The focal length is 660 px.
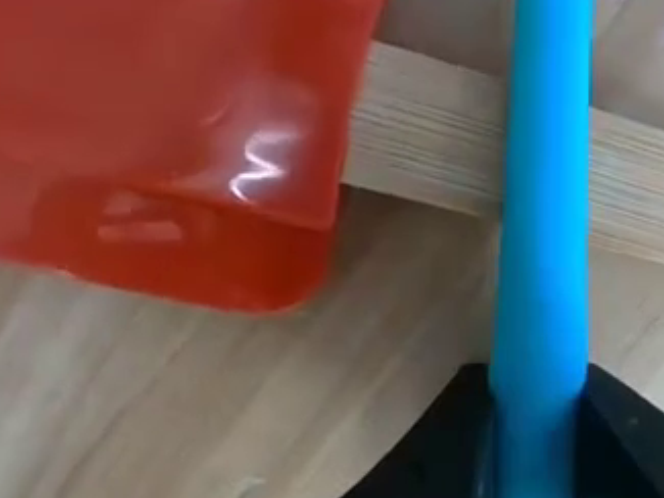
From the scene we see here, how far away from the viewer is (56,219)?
0.090 m

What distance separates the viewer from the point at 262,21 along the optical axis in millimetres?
82

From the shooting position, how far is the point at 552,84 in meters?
0.079

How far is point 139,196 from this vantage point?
3.49 inches

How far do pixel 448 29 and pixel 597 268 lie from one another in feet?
0.129

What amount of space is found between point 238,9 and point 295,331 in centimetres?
4.3

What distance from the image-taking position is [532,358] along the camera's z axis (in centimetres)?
8.2

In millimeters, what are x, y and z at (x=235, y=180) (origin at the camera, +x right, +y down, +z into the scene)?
(-11, -8, 86)

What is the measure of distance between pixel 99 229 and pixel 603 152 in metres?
0.067

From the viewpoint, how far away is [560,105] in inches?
3.12

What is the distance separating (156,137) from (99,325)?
0.029 metres

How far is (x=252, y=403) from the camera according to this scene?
0.326 feet

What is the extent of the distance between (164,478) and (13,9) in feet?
0.214

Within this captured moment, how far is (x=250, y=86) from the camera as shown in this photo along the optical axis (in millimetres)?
83

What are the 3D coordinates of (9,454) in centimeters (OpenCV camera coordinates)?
(-4.5, 3.0, 10.4)

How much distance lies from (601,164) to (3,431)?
3.63 inches

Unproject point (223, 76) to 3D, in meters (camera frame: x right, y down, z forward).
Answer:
(-0.012, -0.020, 0.083)

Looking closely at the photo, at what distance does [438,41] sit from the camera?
0.279ft
